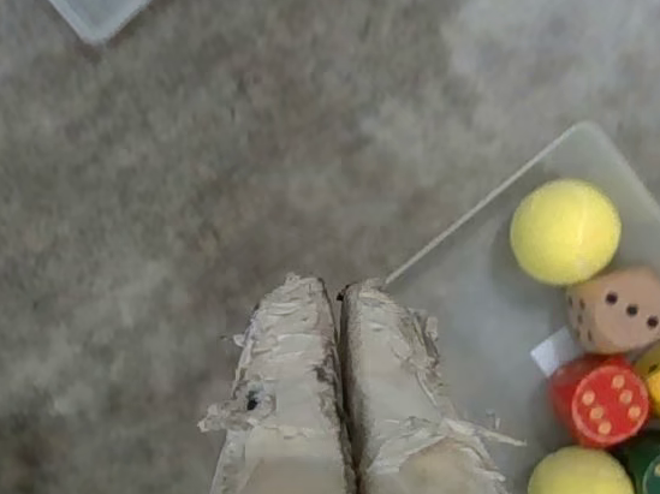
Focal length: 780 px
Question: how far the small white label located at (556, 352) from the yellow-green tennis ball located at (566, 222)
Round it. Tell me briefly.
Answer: Around 0.11 m, point to point.

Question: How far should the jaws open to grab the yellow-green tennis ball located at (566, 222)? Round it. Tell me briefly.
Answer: About 0.06 m, judging by the image.

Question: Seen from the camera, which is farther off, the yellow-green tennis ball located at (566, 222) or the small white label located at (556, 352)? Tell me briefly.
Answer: The small white label, by depth.

